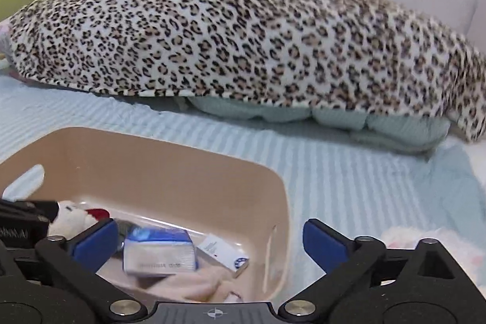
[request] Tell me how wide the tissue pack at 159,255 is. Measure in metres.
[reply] 0.065 metres
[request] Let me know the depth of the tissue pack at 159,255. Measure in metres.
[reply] Its depth is about 0.247 metres.
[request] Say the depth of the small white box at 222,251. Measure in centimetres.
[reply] About 33.8 centimetres from the camera.
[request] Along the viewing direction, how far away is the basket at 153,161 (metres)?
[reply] Estimated at 0.356 metres.
